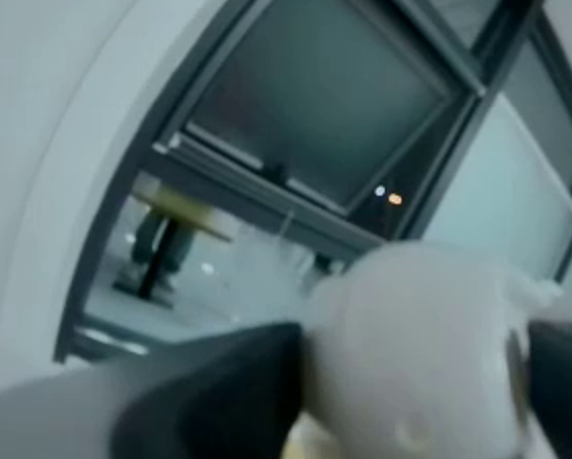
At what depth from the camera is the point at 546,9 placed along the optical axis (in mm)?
920

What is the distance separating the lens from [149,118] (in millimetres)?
733

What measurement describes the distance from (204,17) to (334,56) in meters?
0.55

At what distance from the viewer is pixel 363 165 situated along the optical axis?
1.26 metres

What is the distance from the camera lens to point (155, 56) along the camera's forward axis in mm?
490

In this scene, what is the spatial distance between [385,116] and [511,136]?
73.5 cm

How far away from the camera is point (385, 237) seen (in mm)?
1118

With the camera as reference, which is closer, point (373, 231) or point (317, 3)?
point (317, 3)

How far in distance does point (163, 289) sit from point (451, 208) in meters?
1.68

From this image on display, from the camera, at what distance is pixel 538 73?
1.21 meters

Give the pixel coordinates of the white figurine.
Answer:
[424, 406]

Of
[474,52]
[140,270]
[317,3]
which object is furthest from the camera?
[140,270]

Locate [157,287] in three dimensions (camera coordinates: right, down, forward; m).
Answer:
(-0.758, 0.340, 1.945)

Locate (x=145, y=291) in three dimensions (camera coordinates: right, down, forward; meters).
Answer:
(-0.810, 0.356, 1.887)

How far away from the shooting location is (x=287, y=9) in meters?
0.89

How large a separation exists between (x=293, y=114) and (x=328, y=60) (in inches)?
9.06

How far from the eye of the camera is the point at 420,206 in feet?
3.46

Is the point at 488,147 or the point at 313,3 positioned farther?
the point at 488,147
